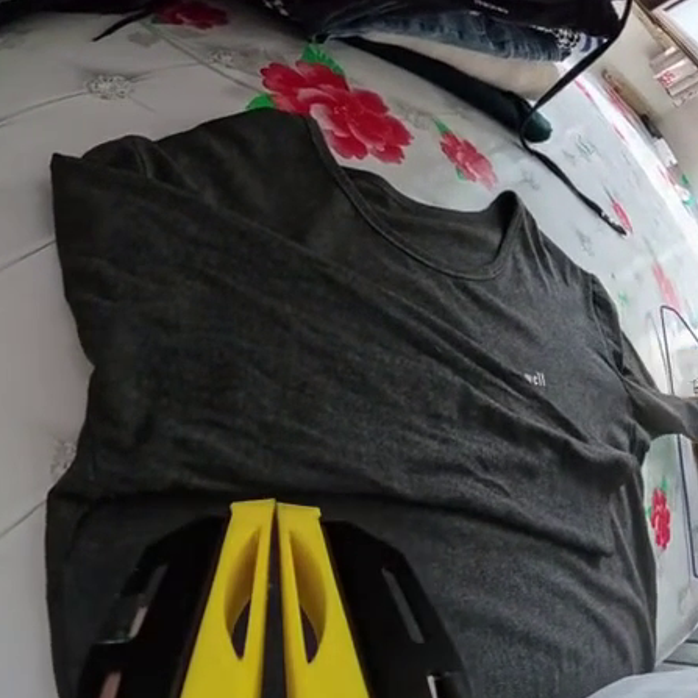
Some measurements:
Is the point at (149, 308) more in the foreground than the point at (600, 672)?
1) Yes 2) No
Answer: 1
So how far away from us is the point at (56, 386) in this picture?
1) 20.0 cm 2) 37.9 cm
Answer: 1
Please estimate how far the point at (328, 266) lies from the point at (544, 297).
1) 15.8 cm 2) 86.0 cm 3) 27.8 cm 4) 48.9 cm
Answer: 3
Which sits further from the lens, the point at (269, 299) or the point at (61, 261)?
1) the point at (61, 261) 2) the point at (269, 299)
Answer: 2
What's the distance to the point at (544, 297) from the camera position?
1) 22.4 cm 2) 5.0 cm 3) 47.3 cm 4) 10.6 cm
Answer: 3
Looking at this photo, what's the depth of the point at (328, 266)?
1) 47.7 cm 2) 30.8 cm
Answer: 2
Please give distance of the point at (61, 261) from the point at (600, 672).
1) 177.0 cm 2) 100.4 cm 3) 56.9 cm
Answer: 3
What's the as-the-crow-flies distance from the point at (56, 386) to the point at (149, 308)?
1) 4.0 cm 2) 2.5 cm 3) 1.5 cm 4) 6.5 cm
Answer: 4
